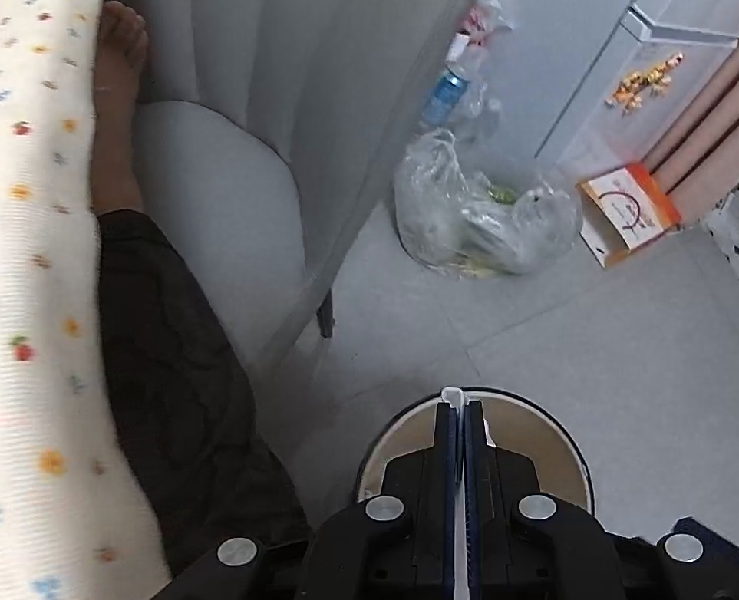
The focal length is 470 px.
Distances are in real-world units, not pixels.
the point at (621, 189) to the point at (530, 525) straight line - 46.8 inches
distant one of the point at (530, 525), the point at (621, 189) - the point at (621, 189)
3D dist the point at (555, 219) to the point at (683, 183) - 23.0 inches
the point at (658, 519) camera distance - 32.2 inches
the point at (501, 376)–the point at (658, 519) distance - 19.8 inches
